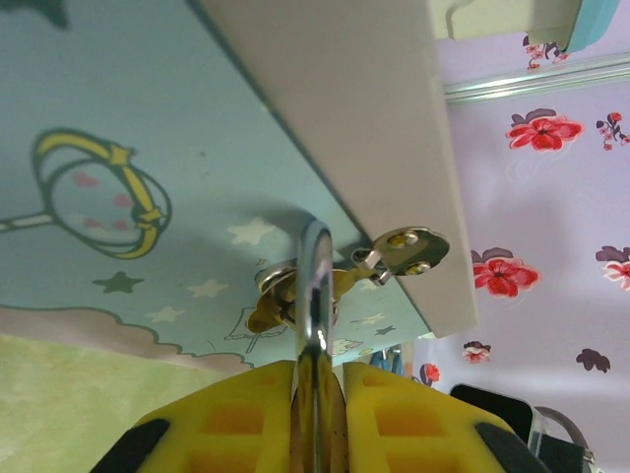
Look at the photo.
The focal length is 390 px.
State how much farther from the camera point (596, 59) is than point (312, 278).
around 60.3 cm
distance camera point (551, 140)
around 69.4 cm
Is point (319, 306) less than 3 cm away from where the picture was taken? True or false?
false
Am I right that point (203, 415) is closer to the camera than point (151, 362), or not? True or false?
true
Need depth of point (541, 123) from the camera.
around 70.8 cm
